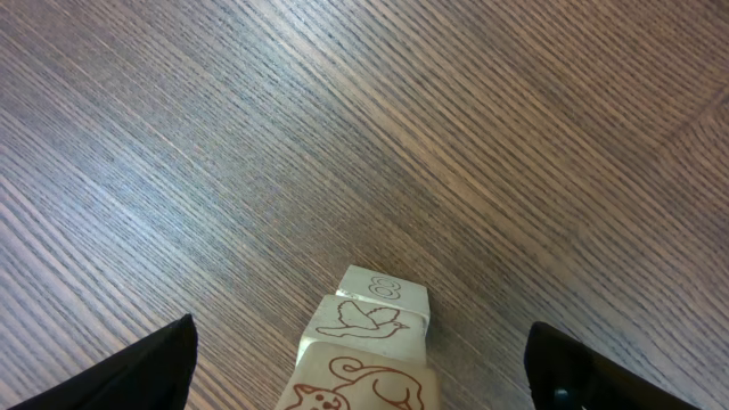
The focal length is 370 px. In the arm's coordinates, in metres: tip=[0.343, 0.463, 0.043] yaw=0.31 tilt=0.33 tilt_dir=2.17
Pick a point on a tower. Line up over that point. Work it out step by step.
Tower: at (367, 339)
Where the gripper would land: (360, 339)
Gap right in the image ≈ 0.003 m
Gap up in the image ≈ 0.002 m
Image right, in the arm's axes = (cos(yaw), sin(yaw)) = (cos(0.31), sin(0.31)) = (0.952, 0.305)
Image up, in the arm's axes = (-sin(yaw), cos(yaw)) = (-0.305, 0.952)
Move = gap right × image right + gap up × image up = 0.003 × (0.952, 0.305) + 0.002 × (-0.305, 0.952) = (0.002, 0.003) m
Target = tip + move = (0.343, 0.463) + (0.002, 0.003) = (0.345, 0.466) m
Length of the move = √(0.002² + 0.003²) = 0.004 m
Lined up already (within 0.02 m)? 0.004 < 0.02, so yes
